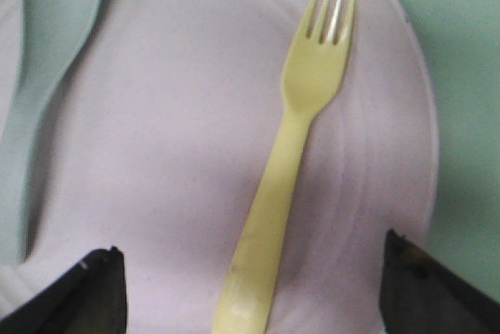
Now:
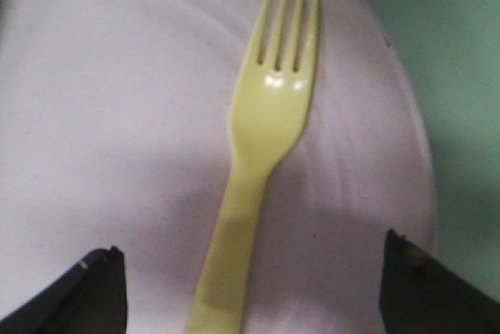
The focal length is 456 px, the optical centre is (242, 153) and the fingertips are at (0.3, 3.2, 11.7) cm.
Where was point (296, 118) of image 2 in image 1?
[334, 77]
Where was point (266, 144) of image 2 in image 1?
[310, 96]
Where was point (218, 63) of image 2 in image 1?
[275, 37]
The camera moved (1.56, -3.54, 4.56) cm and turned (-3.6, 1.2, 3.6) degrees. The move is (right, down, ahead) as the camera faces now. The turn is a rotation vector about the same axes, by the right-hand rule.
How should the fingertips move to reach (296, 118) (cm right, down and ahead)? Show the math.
Match in image 1: (334, 77)
Lens distortion: small
Without the rotation = (334, 77) rotated by (3.6, -1.2, -3.6) degrees = (319, 42)
Shift in y = 42 - 118 = -76 px
Pixels from centre = 42 - 153 = -111 px
Depth = (focal length * move down - pixels from centre * move ahead) / shift = (456 * (-3.54) - (-111) * 4.56) / (-76) = (-1614.24 - (-506.16)) / (-76) = -1108.08 / (-76) = 14.6 cm
Right of the camera = (x - centre x) * depth / focal length = (296 - 242) * 14.6 / 456 = 1.7 cm
Down from the camera = (y - centre y) * depth / focal length = (118 - 153) * 14.6 / 456 = -1.1 cm
Offset = (right, down, depth) - fingertips = (1.7, -1.1, 14.6) - (0.3, 3.2, 11.7) = (1.4, -4.3, 2.9) cm
If I closed now, would that point be between the fingertips? no
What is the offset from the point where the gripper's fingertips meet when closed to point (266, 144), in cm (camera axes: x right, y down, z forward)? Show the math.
Match in image 1: (310, 96)
Lens distortion: small
Without the rotation = (310, 96) rotated by (3.6, -1.2, -3.6) degrees = (296, 63)
Shift in y = 63 - 144 = -81 px
Pixels from centre = 63 - 153 = -90 px
Depth = (focal length * move down - pixels from centre * move ahead) / shift = (456 * (-3.54) - (-90) * 4.56) / (-81) = (-1614.24 - (-410.4)) / (-81) = -1203.84 / (-81) = 14.9 cm
Right of the camera = (x - centre x) * depth / focal length = (266 - 242) * 14.9 / 456 = 0.8 cm
Down from the camera = (y - centre y) * depth / focal length = (144 - 153) * 14.9 / 456 = -0.3 cm
Offset = (right, down, depth) - fingertips = (0.8, -0.3, 14.9) - (0.3, 3.2, 11.7) = (0.5, -3.5, 3.2) cm
If I closed now, would that point be between the fingertips? no
